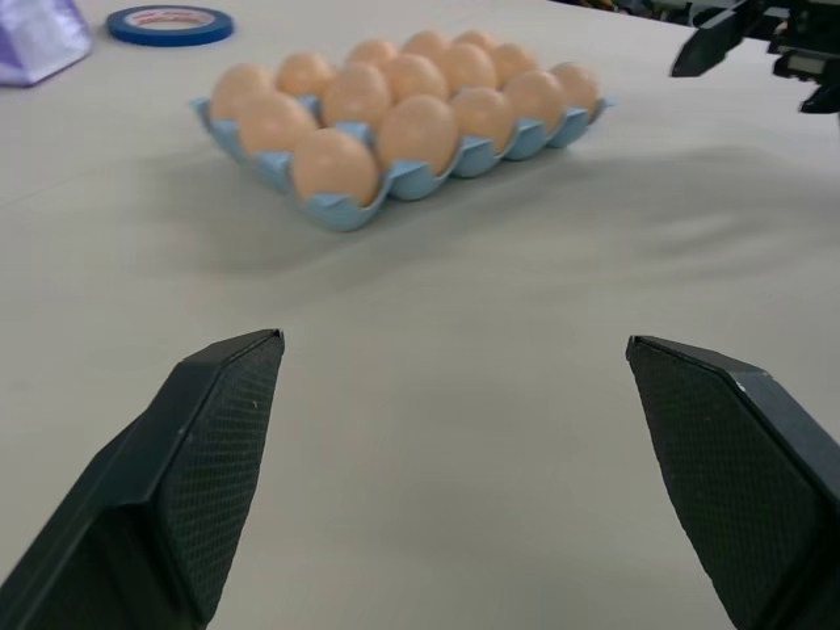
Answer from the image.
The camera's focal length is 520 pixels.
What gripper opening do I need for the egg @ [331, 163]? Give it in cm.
4.0 cm
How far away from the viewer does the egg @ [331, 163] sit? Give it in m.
0.240 m
